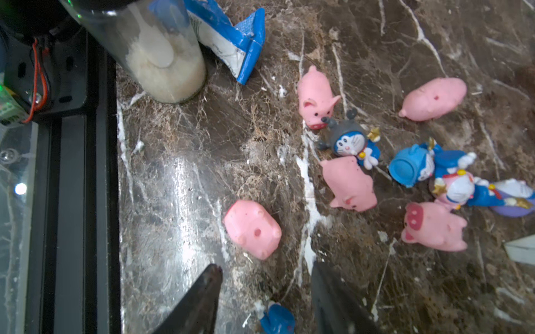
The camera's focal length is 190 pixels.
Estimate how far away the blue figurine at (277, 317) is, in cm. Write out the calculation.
Physical size ≈ 2.5 cm
Endpoints: (259, 317), (293, 317)
Apparent size = 293 - 259 = 34 px
Depth = focal length * physical size / apparent size = 190 * 2.5 / 34 = 14.0 cm
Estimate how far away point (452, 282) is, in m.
0.158
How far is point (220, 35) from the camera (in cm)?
16.6
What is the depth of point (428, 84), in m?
0.174
